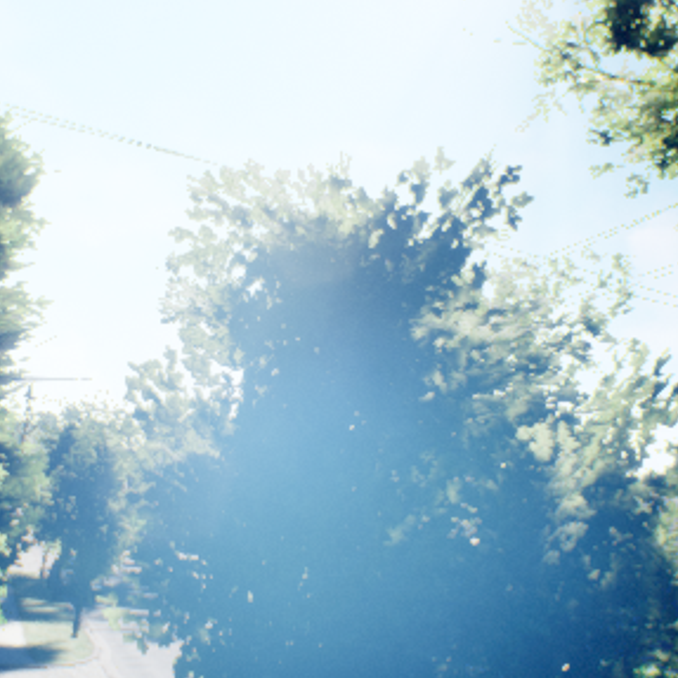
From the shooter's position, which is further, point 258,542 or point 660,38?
point 660,38

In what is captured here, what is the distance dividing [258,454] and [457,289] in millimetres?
1852

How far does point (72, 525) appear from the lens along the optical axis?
2161 centimetres

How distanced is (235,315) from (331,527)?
5.45ft

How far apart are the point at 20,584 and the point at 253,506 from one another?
3104 centimetres

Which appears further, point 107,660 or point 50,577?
point 50,577

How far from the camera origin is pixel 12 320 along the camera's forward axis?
20.1m

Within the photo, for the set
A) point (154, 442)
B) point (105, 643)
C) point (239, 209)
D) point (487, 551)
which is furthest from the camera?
point (105, 643)

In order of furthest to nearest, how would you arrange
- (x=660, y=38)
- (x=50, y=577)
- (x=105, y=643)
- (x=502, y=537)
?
(x=50, y=577) > (x=105, y=643) > (x=660, y=38) > (x=502, y=537)

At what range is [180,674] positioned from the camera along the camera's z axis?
4.85m

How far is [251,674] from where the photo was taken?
14.6 ft

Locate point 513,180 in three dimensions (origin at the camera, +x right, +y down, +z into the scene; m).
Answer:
(1.35, -1.25, 6.24)

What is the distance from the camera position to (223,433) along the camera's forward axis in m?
5.79

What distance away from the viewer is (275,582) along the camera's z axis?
16.9 feet

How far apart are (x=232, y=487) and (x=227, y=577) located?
25.0 inches

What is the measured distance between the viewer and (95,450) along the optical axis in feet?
72.9

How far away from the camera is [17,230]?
1964 cm

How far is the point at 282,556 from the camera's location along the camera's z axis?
4848mm

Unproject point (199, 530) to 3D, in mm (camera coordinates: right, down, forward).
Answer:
(-899, 1210, 4684)

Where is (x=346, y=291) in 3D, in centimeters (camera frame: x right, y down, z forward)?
(2, -34, 556)

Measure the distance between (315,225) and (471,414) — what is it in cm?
204

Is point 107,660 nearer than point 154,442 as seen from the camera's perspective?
No

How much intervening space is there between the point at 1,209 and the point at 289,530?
60.5ft
